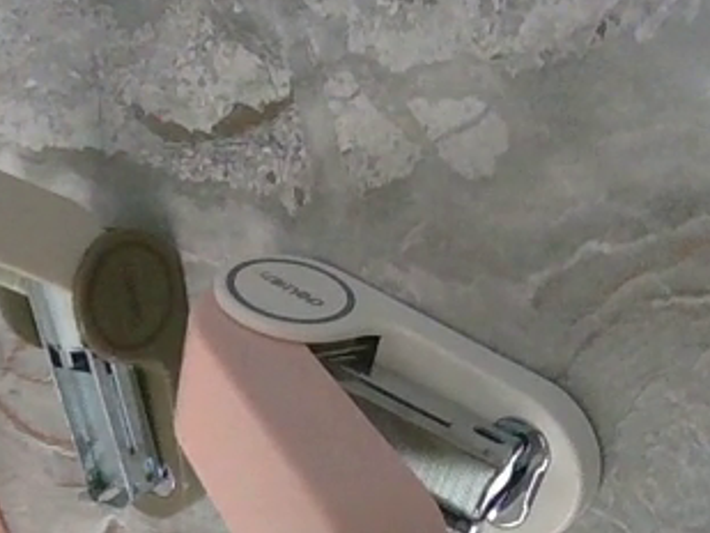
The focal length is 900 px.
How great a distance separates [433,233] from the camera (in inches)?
5.66

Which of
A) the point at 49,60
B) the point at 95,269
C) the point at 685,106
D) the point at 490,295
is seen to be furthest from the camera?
the point at 49,60

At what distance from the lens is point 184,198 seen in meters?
0.175

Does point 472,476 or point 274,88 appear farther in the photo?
point 274,88

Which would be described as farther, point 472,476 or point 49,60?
point 49,60

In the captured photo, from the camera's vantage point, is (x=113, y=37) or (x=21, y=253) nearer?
(x=21, y=253)

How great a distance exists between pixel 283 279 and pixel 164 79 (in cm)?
5.0

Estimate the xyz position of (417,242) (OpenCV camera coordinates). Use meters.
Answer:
(0.010, -0.004, 0.146)

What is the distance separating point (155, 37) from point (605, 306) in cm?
9.6

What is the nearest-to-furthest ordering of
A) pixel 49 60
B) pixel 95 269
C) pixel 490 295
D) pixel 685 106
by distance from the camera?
pixel 685 106
pixel 490 295
pixel 95 269
pixel 49 60

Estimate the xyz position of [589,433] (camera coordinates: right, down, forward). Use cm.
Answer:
(3.5, 2.5, 13.5)

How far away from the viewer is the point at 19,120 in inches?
7.85

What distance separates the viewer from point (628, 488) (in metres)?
0.134

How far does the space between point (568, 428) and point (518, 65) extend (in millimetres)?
53

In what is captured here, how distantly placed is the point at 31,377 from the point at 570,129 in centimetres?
15.5

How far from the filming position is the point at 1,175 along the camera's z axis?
154 millimetres

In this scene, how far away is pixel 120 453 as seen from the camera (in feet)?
0.581

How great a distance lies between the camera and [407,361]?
0.145 metres

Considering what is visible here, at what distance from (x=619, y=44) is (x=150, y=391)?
0.109m

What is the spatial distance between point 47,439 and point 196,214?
0.091 metres

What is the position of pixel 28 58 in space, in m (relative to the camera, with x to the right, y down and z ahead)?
(-0.070, -0.044, 0.192)

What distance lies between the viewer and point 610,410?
13.3 centimetres

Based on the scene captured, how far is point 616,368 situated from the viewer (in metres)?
0.131
